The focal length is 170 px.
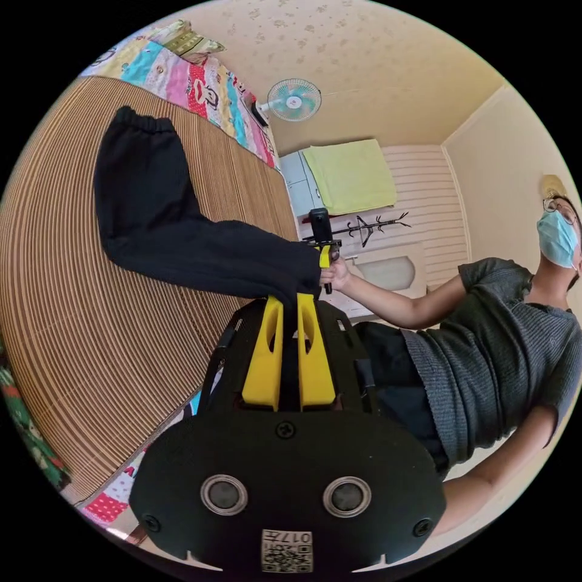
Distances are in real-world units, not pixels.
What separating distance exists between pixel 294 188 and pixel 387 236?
1545 millimetres

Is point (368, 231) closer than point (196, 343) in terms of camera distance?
No

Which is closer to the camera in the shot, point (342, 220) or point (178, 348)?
point (178, 348)

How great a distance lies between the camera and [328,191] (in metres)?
1.979

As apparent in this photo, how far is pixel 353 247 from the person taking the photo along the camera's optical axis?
2525 mm

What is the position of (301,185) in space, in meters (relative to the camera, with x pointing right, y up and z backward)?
(0.096, 1.489, -1.974)

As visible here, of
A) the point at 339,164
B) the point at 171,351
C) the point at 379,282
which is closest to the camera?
the point at 171,351

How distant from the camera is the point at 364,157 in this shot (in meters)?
1.723

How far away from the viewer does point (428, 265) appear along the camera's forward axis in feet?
7.391

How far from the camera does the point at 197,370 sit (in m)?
0.369

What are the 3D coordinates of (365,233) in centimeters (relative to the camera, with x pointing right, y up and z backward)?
(111.4, 99.5, -238.9)

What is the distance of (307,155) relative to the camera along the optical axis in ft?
5.905

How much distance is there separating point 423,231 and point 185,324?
310.1cm

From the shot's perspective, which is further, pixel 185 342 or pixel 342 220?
pixel 342 220

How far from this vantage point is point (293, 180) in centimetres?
196.5

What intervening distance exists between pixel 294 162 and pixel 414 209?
191.5 centimetres

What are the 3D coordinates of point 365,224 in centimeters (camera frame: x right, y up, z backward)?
(108.8, 112.7, -231.9)

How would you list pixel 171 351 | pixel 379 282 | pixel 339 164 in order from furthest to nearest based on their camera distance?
pixel 379 282, pixel 339 164, pixel 171 351

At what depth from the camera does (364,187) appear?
74.65 inches

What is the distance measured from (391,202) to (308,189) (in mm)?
1174

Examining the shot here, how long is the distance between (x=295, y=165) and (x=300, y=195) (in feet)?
1.487

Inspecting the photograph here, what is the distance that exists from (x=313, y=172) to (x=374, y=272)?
5.812 ft

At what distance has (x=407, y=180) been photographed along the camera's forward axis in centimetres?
191.4
